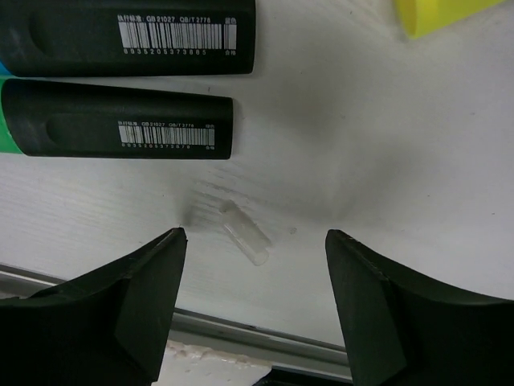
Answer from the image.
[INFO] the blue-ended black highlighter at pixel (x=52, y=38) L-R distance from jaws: Left 5.6 cm.
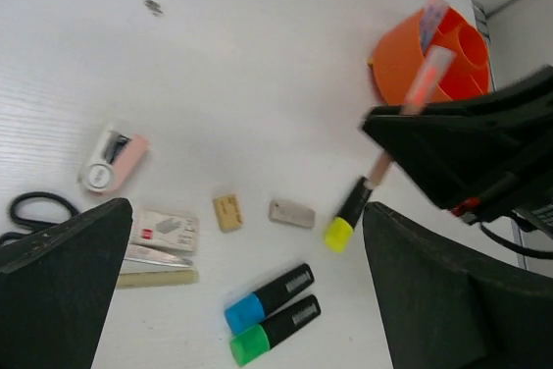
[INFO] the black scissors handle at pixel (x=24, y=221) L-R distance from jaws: Left 17.7 cm.
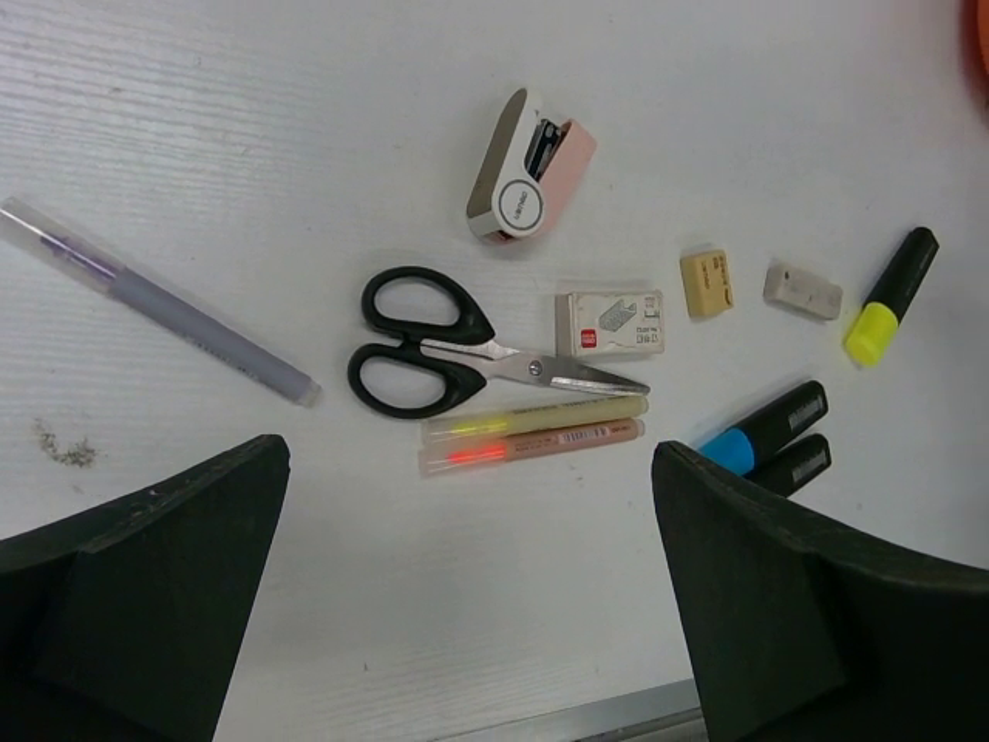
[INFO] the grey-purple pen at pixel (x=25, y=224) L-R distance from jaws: Left 15.2 cm.
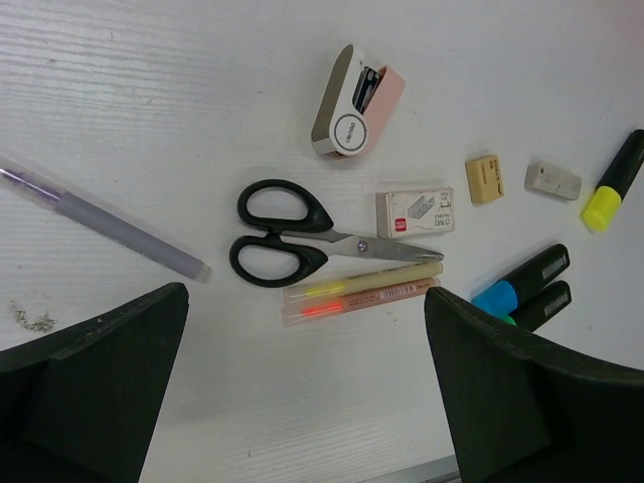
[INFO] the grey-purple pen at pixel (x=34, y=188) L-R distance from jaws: Left 13.3 cm.
